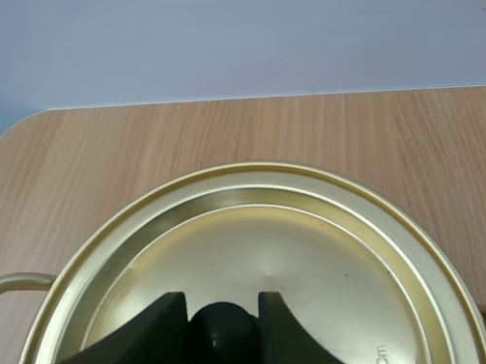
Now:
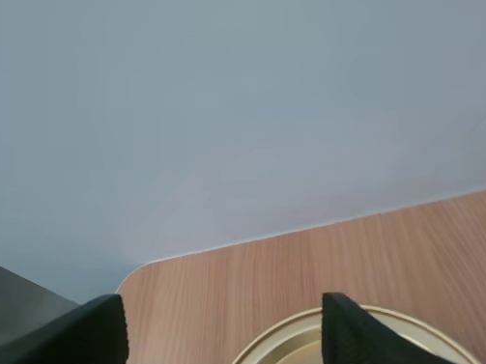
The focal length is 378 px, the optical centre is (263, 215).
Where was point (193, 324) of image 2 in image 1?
[91, 187]
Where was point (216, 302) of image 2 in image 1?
[126, 165]
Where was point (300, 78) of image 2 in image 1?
out of view
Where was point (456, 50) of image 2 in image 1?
out of view
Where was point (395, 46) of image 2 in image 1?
out of view
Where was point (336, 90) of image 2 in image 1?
out of view
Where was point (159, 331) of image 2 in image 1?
[47, 189]
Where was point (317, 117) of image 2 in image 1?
out of view
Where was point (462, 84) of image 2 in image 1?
out of view
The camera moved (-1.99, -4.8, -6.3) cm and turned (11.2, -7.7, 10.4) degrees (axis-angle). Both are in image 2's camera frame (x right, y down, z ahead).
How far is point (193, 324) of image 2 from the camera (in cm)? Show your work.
In image 1: (91, 187)
Lens distortion: small
With the camera's turn undone = (91, 187) rotated by (-11.2, 7.7, -10.4) degrees = (152, 286)
Shift in x = 152 - 193 = -41 px
Pixels from centre = 152 - 263 = -111 px
Depth = (focal length * move right - pixels from centre * move ahead) / shift = (378 * (-1.99) - (-111) * (-6.3)) / (-41) = (-752.22 - 699.3) / (-41) = -1451.52 / (-41) = 35.4 cm
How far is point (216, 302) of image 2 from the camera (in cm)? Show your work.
In image 1: (126, 165)
Lens distortion: small
With the camera's turn undone = (126, 165) rotated by (-11.2, 7.7, -10.4) degrees = (181, 259)
Shift in y = 259 - 302 = -43 px
Pixels from centre = 259 - 215 = 44 px
Depth = (focal length * move down - pixels from centre * move ahead) / shift = (378 * (-4.8) - 44 * (-6.3)) / (-43) = (-1814.4 - (-277.2)) / (-43) = -1537.2 / (-43) = 35.7 cm
